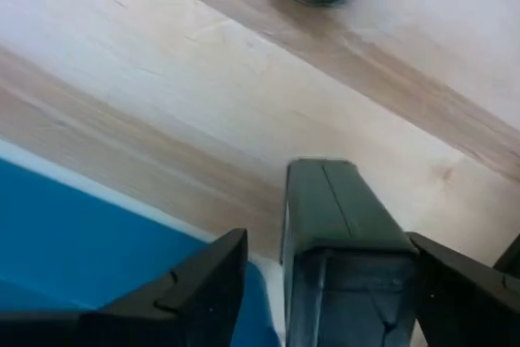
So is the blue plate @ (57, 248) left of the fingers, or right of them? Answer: left
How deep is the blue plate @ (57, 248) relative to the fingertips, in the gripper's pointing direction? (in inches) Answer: 0.3
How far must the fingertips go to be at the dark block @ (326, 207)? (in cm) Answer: 1.6
